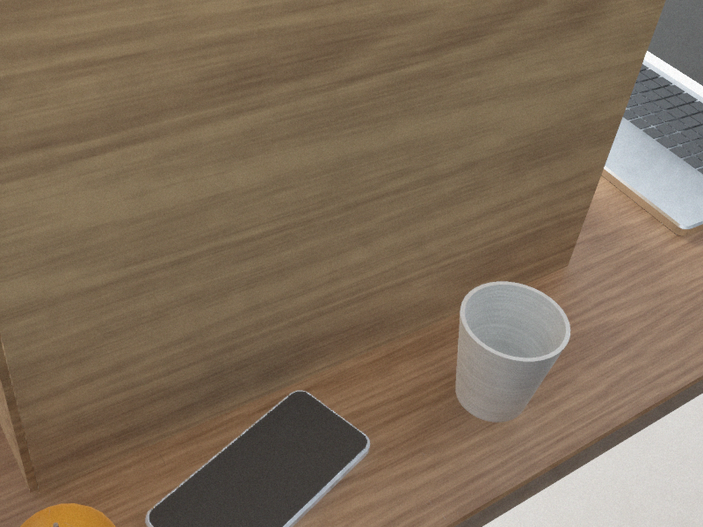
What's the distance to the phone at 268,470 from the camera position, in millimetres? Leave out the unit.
540
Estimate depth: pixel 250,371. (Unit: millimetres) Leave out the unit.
567
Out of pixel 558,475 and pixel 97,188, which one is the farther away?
pixel 558,475
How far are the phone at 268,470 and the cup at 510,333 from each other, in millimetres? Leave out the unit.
201
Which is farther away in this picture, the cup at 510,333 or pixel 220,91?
cup at 510,333
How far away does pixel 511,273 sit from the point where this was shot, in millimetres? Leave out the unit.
687
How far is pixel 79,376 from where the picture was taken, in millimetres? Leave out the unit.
477
